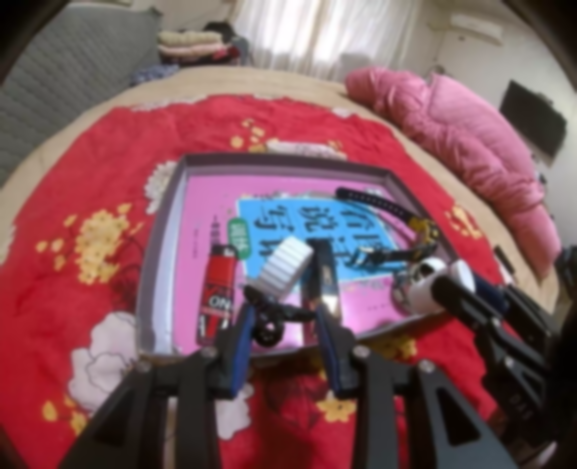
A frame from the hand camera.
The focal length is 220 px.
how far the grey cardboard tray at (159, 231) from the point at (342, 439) ~21.3 centimetres
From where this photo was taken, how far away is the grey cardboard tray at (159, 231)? ~16.0 centimetres
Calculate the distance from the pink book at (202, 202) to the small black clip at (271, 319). ~16.0 centimetres
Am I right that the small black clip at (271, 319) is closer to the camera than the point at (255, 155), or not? Yes
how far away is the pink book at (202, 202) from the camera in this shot ~22.0 centimetres
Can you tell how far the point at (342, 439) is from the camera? ~11.2 centimetres
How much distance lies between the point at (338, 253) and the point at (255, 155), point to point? ~15.8 centimetres
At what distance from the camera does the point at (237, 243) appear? ~19.5 centimetres
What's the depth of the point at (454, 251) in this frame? ~20.9 centimetres
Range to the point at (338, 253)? ~20.8 centimetres
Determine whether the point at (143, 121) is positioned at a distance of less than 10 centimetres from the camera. No
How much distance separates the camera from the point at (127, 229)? ~18.2 centimetres
